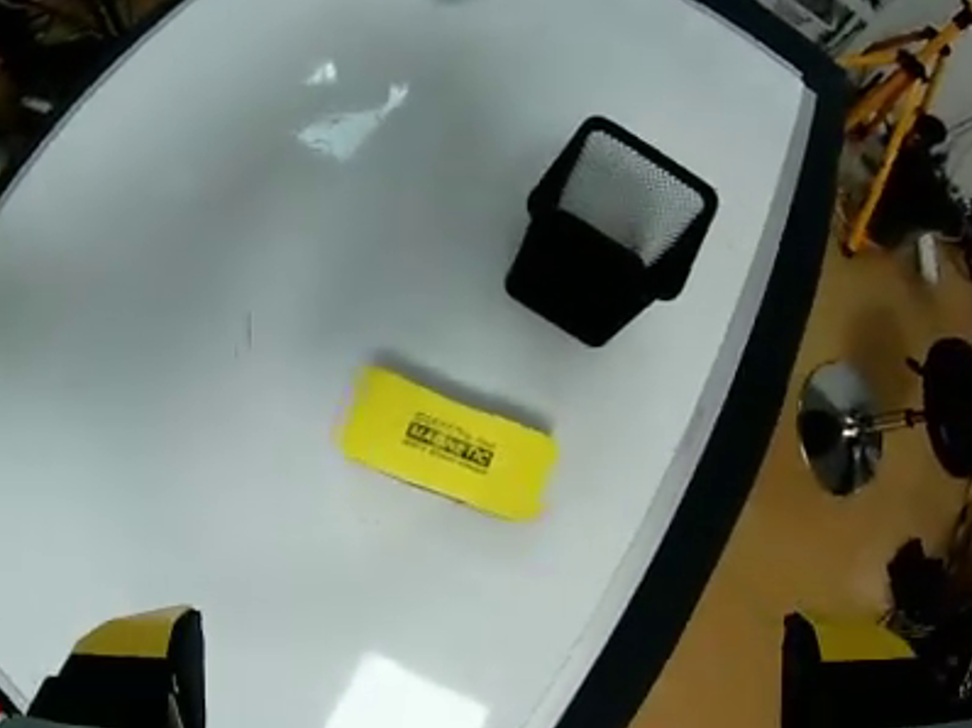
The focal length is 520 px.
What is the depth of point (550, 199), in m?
0.216
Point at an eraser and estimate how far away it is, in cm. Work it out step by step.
Pixel: (450, 440)
Edge pixels: (347, 406), (547, 484)
Size in the image = √((547 − 347)² + (484 − 406)²) = 215 px
Actual size ≈ 11.1 cm
Depth = focal length × actual size ÷ size in the image = 520 × 11.1 ÷ 215 = 26.8 cm
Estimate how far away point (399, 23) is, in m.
0.343
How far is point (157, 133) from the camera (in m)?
0.298
